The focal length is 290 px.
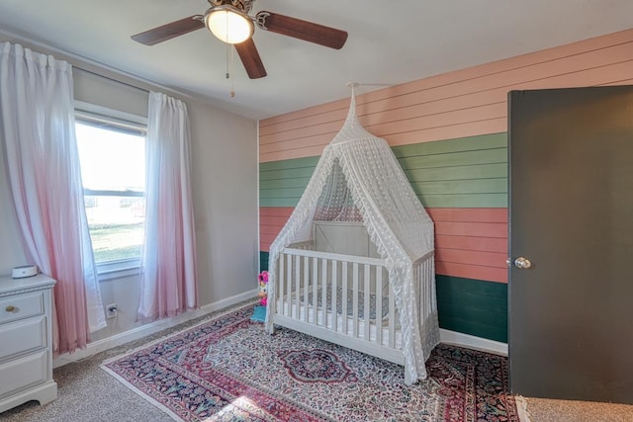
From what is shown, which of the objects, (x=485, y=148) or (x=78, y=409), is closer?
(x=78, y=409)

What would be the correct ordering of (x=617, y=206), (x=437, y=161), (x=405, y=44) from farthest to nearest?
(x=437, y=161), (x=405, y=44), (x=617, y=206)

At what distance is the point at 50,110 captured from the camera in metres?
2.21

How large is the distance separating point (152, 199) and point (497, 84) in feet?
10.8

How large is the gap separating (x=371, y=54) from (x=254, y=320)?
2843mm

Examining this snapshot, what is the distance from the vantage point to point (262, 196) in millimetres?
4148

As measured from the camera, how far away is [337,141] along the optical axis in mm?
2562

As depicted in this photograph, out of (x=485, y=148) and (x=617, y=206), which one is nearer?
(x=617, y=206)

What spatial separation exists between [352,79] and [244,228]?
2329 mm

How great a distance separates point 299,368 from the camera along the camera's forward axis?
2299mm

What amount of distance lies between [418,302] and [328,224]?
141cm

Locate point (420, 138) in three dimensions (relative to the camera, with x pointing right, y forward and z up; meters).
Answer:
(1.03, 2.86, 0.71)

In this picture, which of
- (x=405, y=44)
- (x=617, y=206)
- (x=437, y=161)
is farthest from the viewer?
(x=437, y=161)

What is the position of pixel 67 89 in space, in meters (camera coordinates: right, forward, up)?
(-1.96, 2.29, 0.96)

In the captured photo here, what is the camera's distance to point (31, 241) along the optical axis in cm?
208

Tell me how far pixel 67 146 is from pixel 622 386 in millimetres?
4234

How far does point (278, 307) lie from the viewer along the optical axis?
2885 millimetres

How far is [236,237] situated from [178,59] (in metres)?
2.17

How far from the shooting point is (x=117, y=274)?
8.83ft

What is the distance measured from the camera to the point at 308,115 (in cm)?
366

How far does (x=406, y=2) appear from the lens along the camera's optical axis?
1.75 meters

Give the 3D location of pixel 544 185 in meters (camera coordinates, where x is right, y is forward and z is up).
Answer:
(1.51, 1.92, 0.17)

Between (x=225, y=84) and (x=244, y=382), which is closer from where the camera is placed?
(x=244, y=382)
